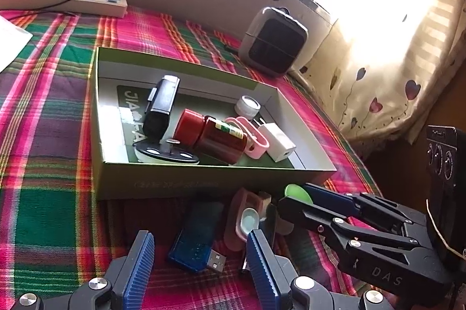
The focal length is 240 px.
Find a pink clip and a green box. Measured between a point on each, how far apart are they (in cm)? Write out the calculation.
Pink clip: at (257, 146), depth ~ 23.2 cm
Green box: at (123, 76), depth ~ 23.0 cm
Difference across the image ~ 15.4 cm
Depth difference = 23.2 - 23.0 = 0.2 cm
Distance = sqrt(difference across the image**2 + depth difference**2) = sqrt(15.4**2 + 0.2**2) = 15.4 cm
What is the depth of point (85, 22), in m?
0.301
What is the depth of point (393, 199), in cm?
81.1
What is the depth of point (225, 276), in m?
0.150
